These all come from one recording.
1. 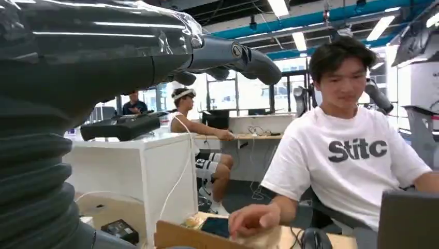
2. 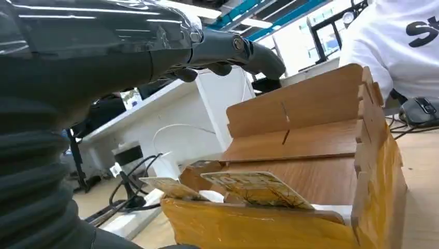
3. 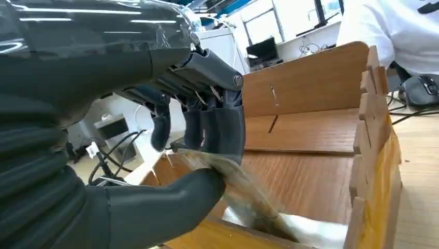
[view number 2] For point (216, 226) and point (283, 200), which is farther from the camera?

point (216, 226)

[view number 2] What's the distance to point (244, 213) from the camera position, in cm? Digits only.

15.6

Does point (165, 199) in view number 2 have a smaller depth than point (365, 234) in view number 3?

no

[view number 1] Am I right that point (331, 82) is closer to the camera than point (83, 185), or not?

yes

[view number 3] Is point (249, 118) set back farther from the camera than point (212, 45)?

no

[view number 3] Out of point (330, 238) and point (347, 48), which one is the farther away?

point (347, 48)

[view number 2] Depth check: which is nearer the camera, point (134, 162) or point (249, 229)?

point (249, 229)

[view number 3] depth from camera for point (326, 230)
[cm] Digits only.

11.6

